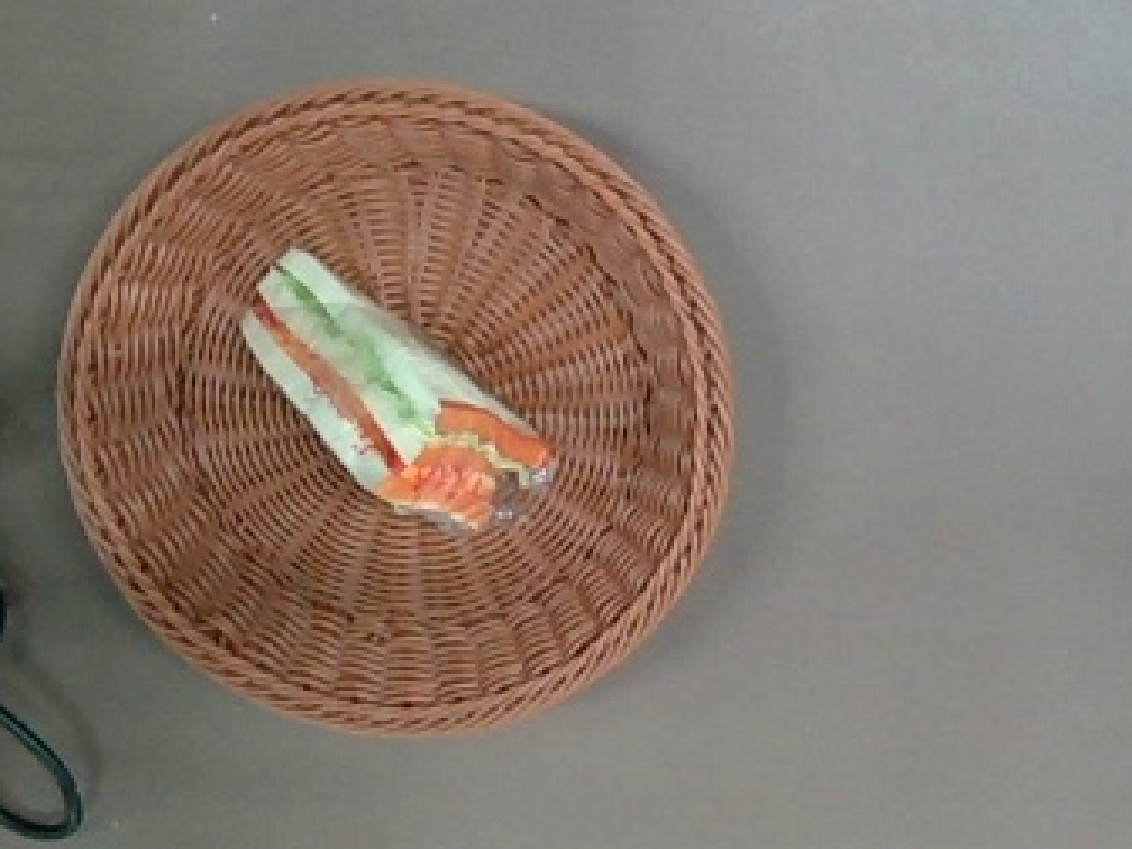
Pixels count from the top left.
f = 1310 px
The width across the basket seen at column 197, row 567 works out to 29.3 centimeters.
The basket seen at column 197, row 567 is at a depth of 59.4 centimeters.
